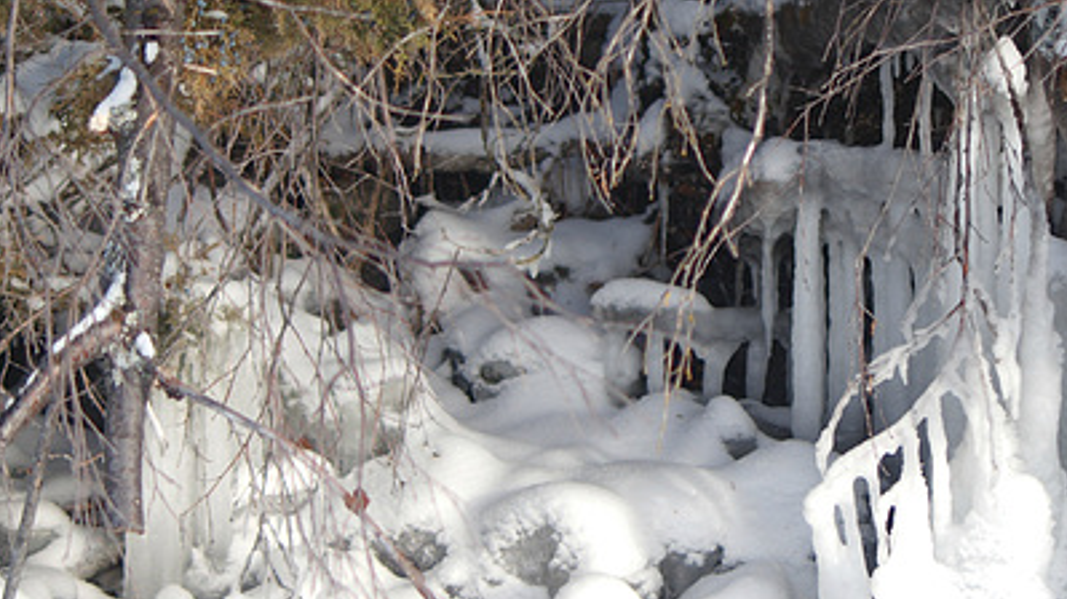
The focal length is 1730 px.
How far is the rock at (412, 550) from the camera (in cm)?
852.3
